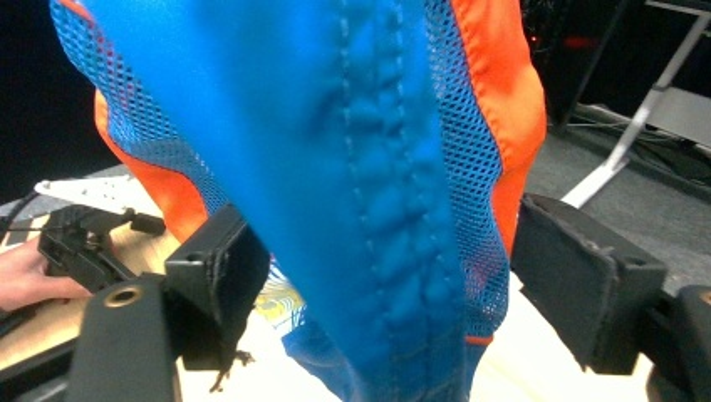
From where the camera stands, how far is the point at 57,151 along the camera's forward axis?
1.153 meters

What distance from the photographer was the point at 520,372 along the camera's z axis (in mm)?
360

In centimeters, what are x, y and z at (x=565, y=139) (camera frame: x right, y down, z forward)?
(102.5, -29.5, 176.2)

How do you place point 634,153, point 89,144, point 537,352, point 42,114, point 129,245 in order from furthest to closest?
1. point 634,153
2. point 89,144
3. point 42,114
4. point 129,245
5. point 537,352

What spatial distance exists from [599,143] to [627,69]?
0.377 meters

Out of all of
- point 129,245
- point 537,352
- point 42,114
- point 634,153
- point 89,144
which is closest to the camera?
point 537,352

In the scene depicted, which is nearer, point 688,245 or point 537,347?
point 537,347

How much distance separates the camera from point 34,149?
110.3cm

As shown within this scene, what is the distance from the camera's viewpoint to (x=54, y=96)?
1.052 metres

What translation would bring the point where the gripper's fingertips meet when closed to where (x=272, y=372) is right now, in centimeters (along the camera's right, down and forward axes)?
(-9.0, 16.3, 24.4)

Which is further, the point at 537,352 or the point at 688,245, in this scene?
the point at 688,245

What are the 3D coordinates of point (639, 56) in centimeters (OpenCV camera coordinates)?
(132.0, -67.0, 167.7)

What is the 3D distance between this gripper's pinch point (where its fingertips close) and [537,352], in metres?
0.353

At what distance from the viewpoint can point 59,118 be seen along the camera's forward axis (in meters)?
1.096

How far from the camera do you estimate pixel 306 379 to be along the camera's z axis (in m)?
0.352

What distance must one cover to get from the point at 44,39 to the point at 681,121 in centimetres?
206.4

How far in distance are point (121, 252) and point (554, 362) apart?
1.710 ft

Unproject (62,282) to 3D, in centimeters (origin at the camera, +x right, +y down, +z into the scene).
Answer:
(-30.1, 8.4, 37.3)

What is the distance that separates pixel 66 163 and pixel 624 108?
2.427 meters

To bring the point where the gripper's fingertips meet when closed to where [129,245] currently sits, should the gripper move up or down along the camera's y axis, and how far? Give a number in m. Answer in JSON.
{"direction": "down", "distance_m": 0.052}

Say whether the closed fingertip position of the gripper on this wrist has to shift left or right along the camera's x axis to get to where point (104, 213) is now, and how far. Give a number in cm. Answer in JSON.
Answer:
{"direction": "left", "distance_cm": 27.5}

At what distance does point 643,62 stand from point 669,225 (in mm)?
814

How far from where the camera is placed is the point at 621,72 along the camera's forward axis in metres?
1.761

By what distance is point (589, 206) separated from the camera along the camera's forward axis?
4.700ft

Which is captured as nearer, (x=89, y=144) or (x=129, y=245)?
(x=129, y=245)

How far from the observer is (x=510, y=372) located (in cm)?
36.0

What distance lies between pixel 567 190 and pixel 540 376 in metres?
1.355
